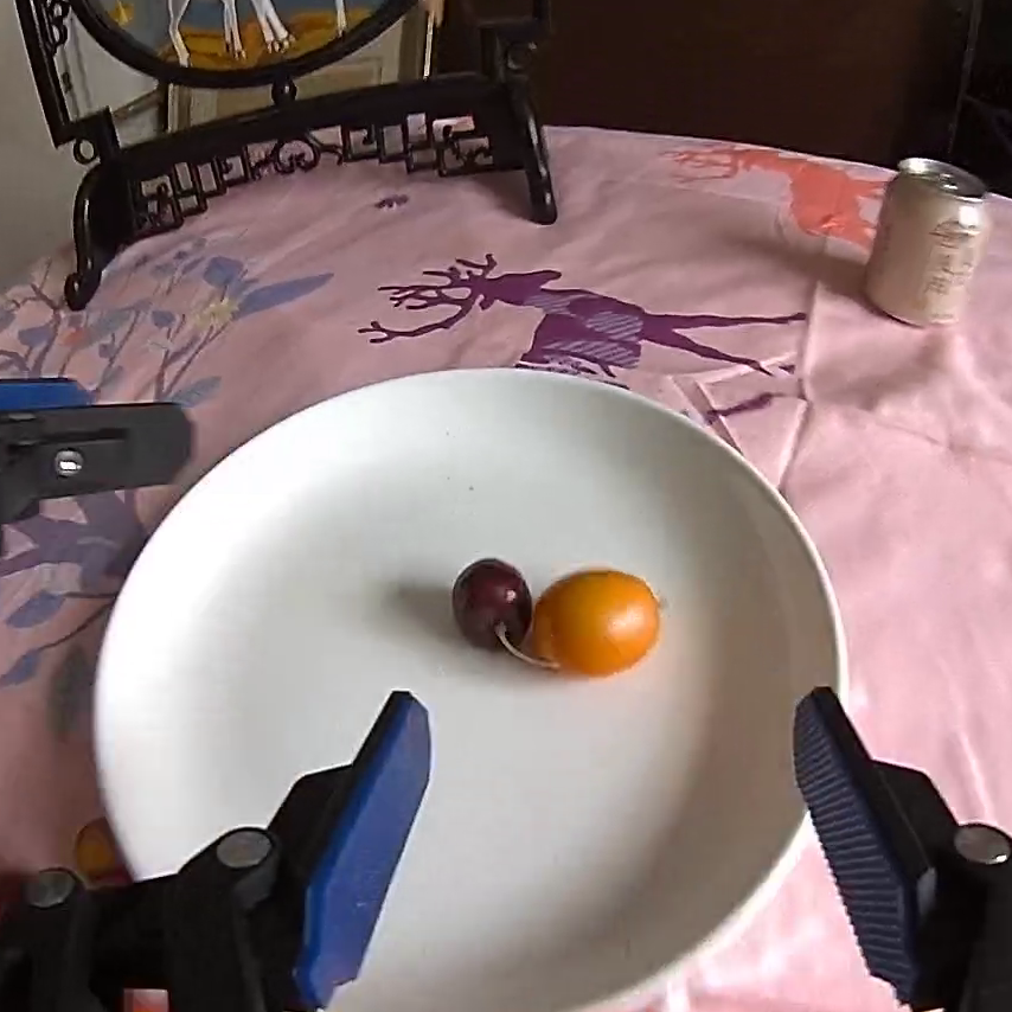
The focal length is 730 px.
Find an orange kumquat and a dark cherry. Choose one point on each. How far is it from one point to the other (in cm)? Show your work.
Orange kumquat: pixel (599, 623), depth ≈ 22.7 cm
Dark cherry: pixel (492, 600), depth ≈ 24.0 cm
Difference in the image plane ≈ 3.6 cm
Depth difference = 24.0 - 22.7 = 1.3 cm
Distance = √(difference in the image plane² + depth difference²) = √(3.6² + 1.3²) = 3.8 cm
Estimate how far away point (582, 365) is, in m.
0.352
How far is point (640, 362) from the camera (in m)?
0.359
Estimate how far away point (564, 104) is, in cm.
105.8
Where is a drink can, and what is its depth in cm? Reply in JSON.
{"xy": [930, 244], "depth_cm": 35.8}
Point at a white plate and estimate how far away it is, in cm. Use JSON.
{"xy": [273, 576], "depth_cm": 26.5}
